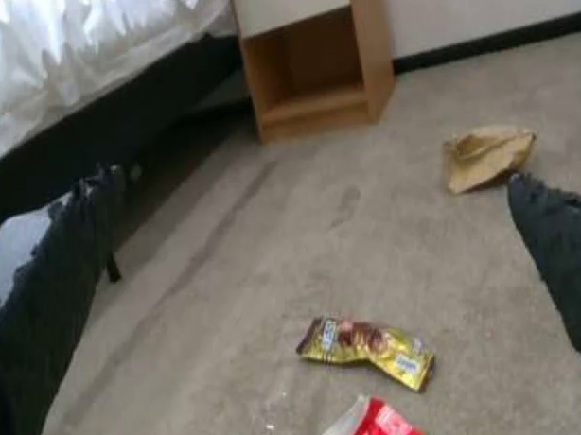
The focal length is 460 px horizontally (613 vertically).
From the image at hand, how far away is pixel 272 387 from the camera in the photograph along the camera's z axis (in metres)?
0.682

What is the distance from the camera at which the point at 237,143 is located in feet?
5.419

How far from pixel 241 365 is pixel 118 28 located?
0.675 meters

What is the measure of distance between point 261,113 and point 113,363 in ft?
2.815

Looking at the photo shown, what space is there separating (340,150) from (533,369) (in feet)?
2.577

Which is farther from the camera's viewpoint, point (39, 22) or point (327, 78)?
point (327, 78)

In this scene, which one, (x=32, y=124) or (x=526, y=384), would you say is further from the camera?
(x=32, y=124)

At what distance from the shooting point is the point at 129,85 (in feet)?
3.757

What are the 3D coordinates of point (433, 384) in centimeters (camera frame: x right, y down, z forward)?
(18.3, 16.0, 60.1)

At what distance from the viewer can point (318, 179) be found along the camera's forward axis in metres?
1.190

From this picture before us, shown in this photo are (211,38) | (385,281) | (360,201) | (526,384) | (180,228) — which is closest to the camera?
(526,384)

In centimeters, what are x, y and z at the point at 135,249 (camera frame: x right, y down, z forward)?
(-41.2, 6.3, 121.2)

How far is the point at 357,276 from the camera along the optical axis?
32.37 inches

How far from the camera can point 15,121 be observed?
31.89 inches

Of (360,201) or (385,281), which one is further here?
(360,201)

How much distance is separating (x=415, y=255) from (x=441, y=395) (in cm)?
26.3

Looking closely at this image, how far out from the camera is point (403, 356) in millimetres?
632

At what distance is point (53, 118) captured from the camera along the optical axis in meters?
0.929

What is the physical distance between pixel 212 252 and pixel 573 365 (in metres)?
0.723

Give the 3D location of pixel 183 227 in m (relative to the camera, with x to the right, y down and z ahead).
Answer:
(-0.288, 0.019, 1.225)

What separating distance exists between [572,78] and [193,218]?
3.362 feet

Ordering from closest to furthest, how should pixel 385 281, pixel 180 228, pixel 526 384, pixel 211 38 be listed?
pixel 526 384, pixel 385 281, pixel 180 228, pixel 211 38

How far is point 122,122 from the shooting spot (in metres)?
1.120
